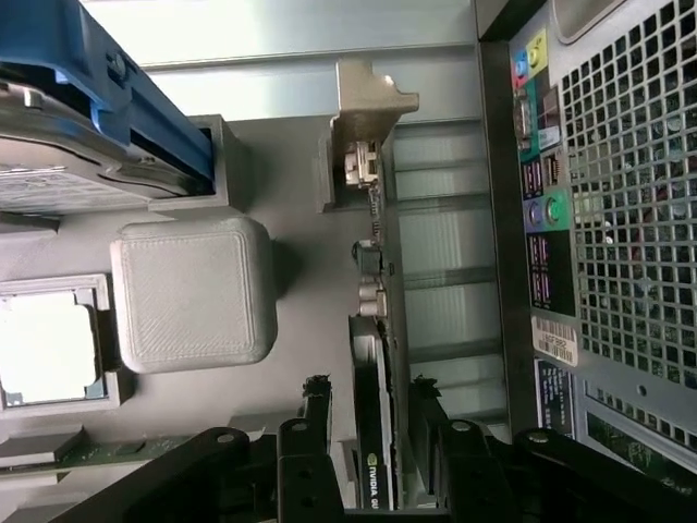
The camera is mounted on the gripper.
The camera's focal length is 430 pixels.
1. does the camera sit more than 2 inches from the spot at pixel x=685, y=106
Yes or no?
yes
2. distance from the spot at pixel x=293, y=222 to the spot at pixel x=392, y=427? A rough figure will do. Spell it out.
four inches
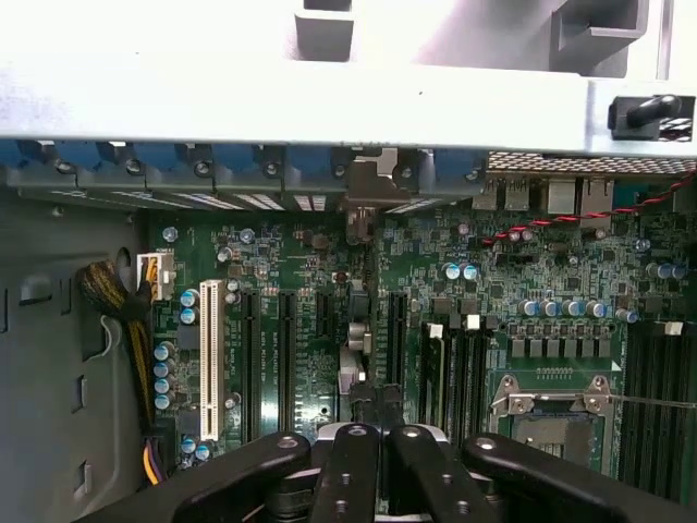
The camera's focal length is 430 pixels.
3. does the camera sit more than 3 inches from the spot at pixel x=307, y=196
Yes or no?
yes
4. distance from the spot at pixel x=191, y=155 to the spot at pixel x=499, y=453? A rough figure will do. Spell it out.
four inches
